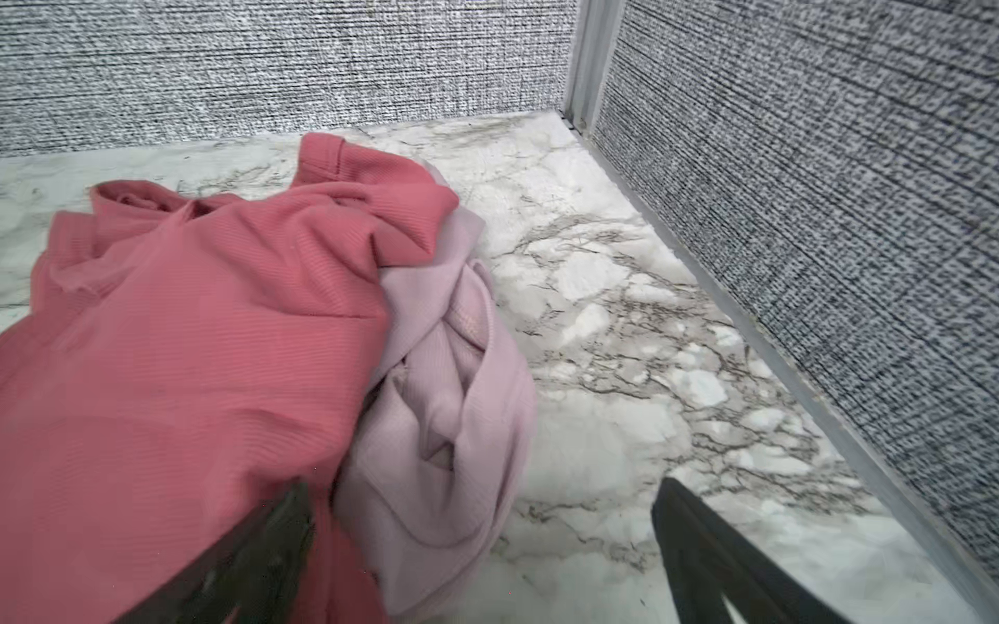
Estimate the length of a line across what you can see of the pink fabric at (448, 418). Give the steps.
Real span: about 6.6 cm
Edge pixels: (374, 402), (531, 436)
Span in pixels = sqrt((531 - 374)^2 + (436 - 402)^2) = 161 px
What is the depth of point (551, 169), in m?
0.340
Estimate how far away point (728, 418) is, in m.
0.187
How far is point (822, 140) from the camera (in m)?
0.224
